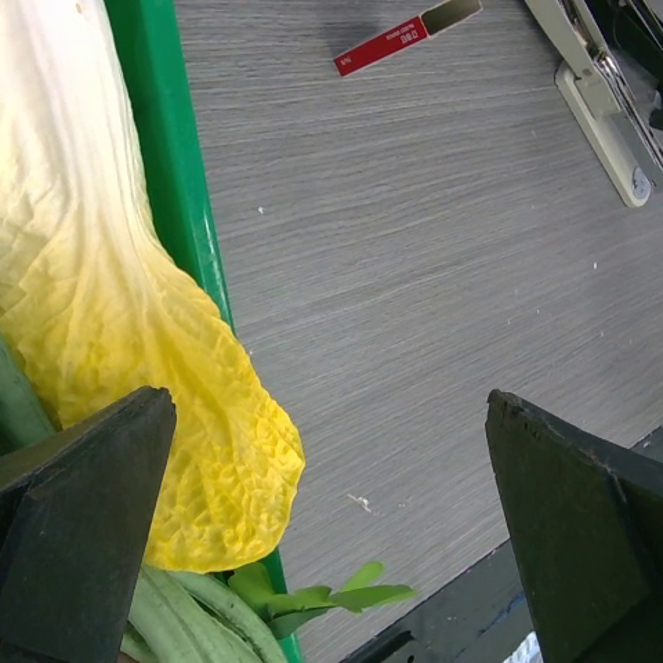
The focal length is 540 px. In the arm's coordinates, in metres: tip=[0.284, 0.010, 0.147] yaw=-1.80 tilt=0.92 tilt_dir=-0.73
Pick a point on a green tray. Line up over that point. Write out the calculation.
Green tray: pixel (142, 24)
Spot straight below the gripper: (258, 375)
Error right in the picture: about -0.029 m
Error up in the picture: about 0.119 m
Picture right, in the arm's axes = (cos(yaw), sin(yaw)) = (cos(-1.80), sin(-1.80)) = (-0.227, -0.974)
Picture up, in the arm's axes = (-sin(yaw), cos(yaw)) = (0.974, -0.227)
Move = error right * picture right + error up * picture up = -0.029 * (-0.227, -0.974) + 0.119 * (0.974, -0.227) = (0.122, 0.001) m
Goal = tip + move = (0.284, 0.010) + (0.122, 0.001) = (0.406, 0.011) m
Distance to move = sqrt(0.122^2 + 0.001^2) = 0.122 m
Already lined up (within 0.02 m)? 0.122 >= 0.02, so no
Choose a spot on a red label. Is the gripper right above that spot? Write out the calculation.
Red label: pixel (408, 33)
Spot straight below the gripper: (258, 375)
Error right in the picture: about 0.089 m
Error up in the picture: about 0.143 m
Picture right, in the arm's axes = (cos(yaw), sin(yaw)) = (cos(-1.80), sin(-1.80)) = (-0.227, -0.974)
Picture up, in the arm's axes = (-sin(yaw), cos(yaw)) = (0.974, -0.227)
Move = error right * picture right + error up * picture up = 0.089 * (-0.227, -0.974) + 0.143 * (0.974, -0.227) = (0.119, -0.119) m
Goal = tip + move = (0.284, 0.010) + (0.119, -0.119) = (0.403, -0.109) m
Distance to move = sqrt(0.119^2 + (-0.119)^2) = 0.168 m
Lined up (within 0.02 m)? 0.168 >= 0.02, so no
